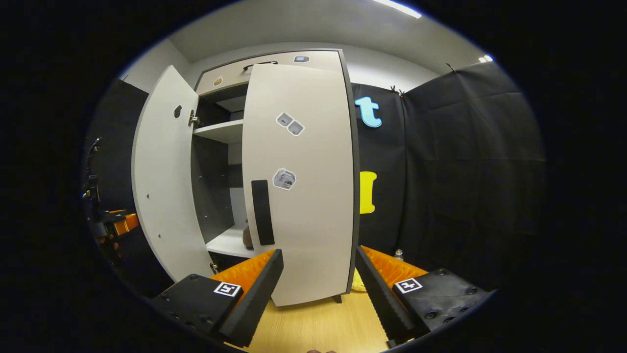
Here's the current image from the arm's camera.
Operator: Give me the range from the camera to the surface at 204,150.
Robot: 463 millimeters.
Operator: Say the depth of the surface at 346,193.
Robot: 391 millimeters.
Operator: How far away from the viewer does the surface at 392,170 sit?
Robot: 1119 millimeters.
